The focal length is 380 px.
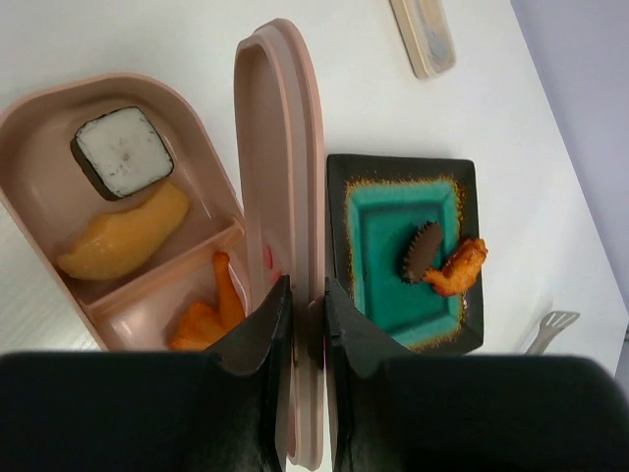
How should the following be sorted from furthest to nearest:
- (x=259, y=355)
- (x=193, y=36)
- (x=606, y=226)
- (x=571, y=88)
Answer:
(x=606, y=226)
(x=571, y=88)
(x=193, y=36)
(x=259, y=355)

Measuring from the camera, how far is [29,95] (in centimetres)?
17.0

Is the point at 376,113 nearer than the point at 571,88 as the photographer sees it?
Yes

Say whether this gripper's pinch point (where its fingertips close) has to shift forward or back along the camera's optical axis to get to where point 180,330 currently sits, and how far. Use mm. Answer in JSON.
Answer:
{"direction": "forward", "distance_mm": 84}

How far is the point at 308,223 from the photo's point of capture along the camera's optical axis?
0.110 metres

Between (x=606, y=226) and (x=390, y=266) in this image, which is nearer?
(x=390, y=266)

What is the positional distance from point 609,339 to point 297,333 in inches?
35.87

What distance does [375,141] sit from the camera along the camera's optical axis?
36.1 centimetres

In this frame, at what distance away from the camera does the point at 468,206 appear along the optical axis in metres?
0.419

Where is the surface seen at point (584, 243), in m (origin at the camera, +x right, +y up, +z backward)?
(0.487, -0.007, -0.688)

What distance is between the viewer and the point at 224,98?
0.885ft

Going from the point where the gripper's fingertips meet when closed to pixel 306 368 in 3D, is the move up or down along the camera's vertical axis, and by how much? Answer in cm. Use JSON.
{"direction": "down", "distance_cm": 2.2}

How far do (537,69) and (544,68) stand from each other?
0.41 inches

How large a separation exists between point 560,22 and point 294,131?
59.8 centimetres

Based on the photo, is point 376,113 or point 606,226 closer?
point 376,113

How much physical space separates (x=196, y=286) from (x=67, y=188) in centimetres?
9.3

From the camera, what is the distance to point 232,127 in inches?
10.77

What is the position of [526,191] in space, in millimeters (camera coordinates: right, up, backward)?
(303, 70, -549)

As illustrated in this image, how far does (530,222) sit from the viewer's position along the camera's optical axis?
0.557 metres

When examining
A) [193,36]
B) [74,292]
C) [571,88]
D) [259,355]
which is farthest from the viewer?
[571,88]

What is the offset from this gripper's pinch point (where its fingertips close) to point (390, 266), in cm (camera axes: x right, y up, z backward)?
(7.2, -0.6, -21.1)

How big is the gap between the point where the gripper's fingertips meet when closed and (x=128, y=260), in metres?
0.123

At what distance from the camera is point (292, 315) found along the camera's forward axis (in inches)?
4.61

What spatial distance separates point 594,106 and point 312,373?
665 mm

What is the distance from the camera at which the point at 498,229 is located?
0.501 meters

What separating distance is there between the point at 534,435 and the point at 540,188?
0.643 m

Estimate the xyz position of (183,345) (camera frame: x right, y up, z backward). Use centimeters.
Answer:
(-8.0, -6.4, -23.1)
